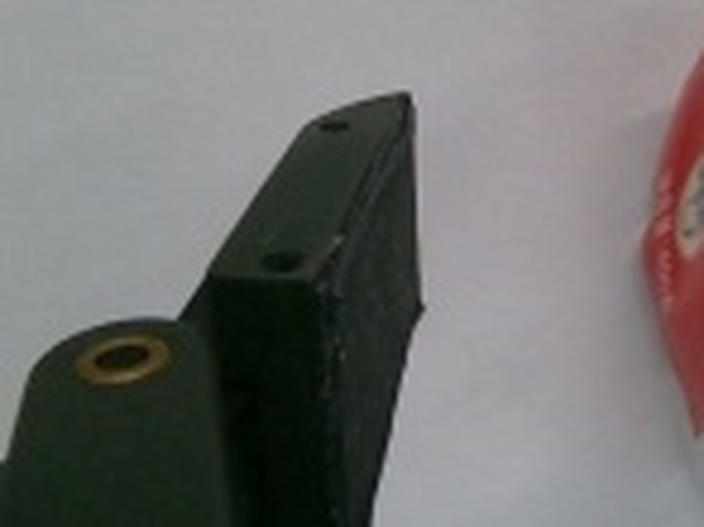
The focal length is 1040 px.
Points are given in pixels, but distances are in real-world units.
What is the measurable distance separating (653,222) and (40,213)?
12.2 cm

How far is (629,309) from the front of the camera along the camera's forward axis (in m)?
0.218

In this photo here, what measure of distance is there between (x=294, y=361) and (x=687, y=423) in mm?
150

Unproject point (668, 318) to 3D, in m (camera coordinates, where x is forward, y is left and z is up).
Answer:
(0.193, -0.060, -0.011)

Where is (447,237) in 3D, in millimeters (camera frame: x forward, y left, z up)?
(220, -21, 6)

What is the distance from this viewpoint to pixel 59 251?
213mm

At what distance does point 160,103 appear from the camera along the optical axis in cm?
22.8

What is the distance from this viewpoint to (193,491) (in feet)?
0.216

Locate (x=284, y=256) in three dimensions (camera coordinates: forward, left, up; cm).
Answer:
(8.2, 0.5, 0.1)

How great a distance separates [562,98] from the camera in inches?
9.32

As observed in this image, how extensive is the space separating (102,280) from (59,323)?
0.011 meters

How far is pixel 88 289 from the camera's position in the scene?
0.211 metres

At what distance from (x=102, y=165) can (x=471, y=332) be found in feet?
0.267

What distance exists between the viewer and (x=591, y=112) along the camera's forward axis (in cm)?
23.6

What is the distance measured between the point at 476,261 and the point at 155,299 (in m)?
0.063

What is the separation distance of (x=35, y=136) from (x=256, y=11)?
54mm

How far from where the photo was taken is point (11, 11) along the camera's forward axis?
0.766 feet

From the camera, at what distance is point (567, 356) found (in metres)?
0.212
